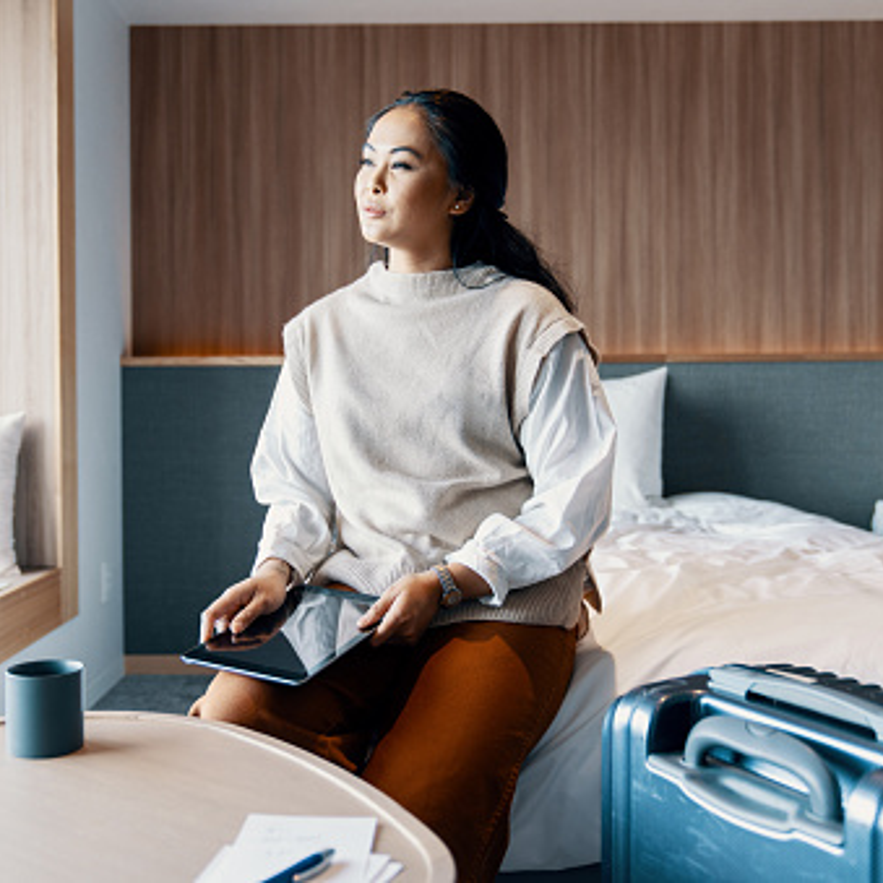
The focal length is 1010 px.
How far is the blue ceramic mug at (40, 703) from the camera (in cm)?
96.8
